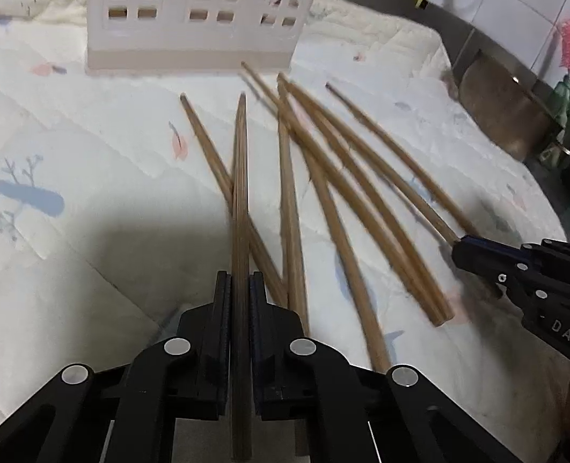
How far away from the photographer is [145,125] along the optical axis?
19.0cm

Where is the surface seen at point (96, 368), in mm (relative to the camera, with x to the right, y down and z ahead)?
(-70, 55, 105)

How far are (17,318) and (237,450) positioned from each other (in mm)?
101

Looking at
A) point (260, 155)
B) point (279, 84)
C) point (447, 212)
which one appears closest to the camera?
point (260, 155)

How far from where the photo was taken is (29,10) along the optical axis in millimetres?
186

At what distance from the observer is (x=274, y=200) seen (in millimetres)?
188

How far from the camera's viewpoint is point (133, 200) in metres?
0.156

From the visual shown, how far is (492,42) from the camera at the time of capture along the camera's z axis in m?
0.468

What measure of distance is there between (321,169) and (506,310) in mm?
173

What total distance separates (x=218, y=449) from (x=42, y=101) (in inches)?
9.23

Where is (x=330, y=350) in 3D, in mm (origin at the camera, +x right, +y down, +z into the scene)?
(13, 32, 84)

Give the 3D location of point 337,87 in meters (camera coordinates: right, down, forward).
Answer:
(0.057, -0.143, 0.310)

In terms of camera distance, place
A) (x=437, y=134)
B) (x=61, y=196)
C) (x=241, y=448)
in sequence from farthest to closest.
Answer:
1. (x=437, y=134)
2. (x=61, y=196)
3. (x=241, y=448)

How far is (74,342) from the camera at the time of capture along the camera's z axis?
0.107 meters

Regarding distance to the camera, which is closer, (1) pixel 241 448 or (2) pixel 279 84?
(1) pixel 241 448

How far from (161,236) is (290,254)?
0.064m

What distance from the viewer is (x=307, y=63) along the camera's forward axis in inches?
12.84

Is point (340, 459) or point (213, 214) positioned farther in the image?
point (213, 214)

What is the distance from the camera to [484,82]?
0.363 metres

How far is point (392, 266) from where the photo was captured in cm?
18.6

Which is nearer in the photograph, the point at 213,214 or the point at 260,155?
the point at 213,214

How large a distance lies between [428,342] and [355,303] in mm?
50

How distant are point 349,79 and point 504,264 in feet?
0.843
